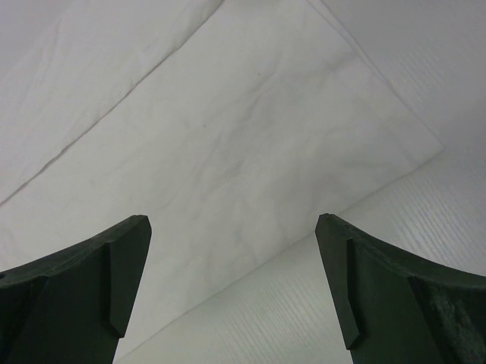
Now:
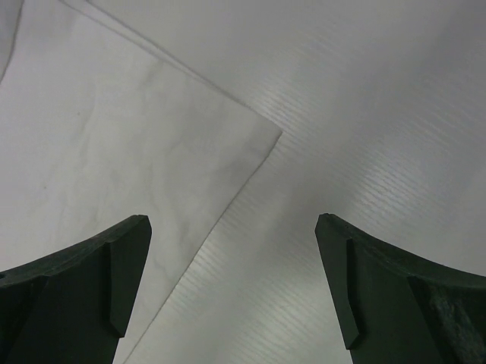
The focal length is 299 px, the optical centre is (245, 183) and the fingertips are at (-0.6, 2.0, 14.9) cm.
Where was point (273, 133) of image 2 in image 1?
[435, 148]
